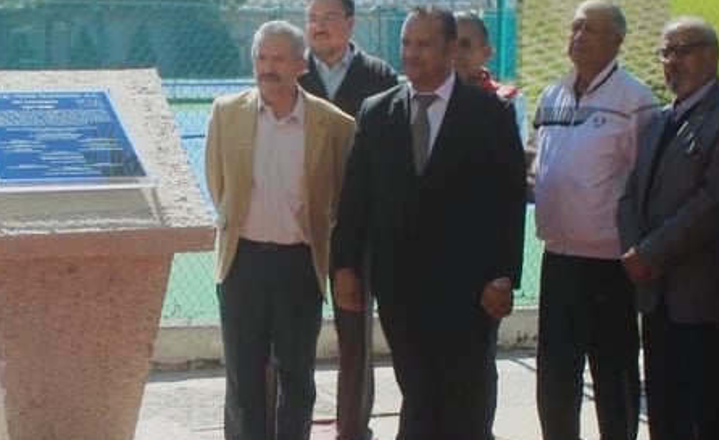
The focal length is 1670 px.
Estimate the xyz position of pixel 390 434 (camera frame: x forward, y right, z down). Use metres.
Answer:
(7.96, 0.15, 1.02)

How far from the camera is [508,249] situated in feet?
20.8

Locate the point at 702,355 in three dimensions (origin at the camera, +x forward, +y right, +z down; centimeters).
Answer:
(638, 128, 51)

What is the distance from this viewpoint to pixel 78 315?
595cm

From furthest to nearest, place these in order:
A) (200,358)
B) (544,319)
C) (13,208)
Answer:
(200,358) → (544,319) → (13,208)

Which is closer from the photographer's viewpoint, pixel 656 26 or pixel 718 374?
pixel 718 374

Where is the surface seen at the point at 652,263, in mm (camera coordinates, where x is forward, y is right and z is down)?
(6274, 1076, 163)

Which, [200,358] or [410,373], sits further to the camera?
[200,358]

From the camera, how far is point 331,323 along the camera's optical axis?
9.31 meters

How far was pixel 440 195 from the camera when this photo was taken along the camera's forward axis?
6256 millimetres

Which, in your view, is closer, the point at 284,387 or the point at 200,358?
the point at 284,387

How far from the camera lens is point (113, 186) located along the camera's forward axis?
19.7 feet

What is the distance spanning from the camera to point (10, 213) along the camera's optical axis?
5.74 meters

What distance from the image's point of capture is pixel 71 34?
9.02 meters

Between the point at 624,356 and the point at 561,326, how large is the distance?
0.28m

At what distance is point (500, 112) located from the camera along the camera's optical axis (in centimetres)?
633

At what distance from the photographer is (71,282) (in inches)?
233

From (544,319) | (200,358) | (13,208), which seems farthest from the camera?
(200,358)

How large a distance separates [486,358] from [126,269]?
1412 mm

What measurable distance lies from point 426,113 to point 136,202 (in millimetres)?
1162

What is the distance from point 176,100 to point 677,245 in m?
4.15

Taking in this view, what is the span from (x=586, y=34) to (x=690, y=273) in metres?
1.04

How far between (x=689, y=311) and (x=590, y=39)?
114 centimetres
